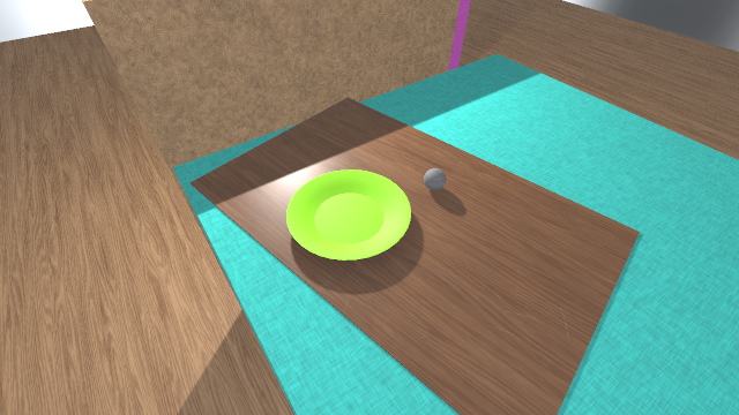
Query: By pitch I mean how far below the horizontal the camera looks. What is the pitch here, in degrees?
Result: 46
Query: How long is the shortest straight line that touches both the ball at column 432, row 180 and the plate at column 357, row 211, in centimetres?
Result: 4.9
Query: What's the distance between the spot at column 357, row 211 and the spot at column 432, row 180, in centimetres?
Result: 14.3
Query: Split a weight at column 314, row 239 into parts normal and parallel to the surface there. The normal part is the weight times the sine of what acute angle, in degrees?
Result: 67
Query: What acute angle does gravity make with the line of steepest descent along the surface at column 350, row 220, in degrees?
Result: 90
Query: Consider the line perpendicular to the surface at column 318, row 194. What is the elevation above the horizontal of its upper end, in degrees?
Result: 67
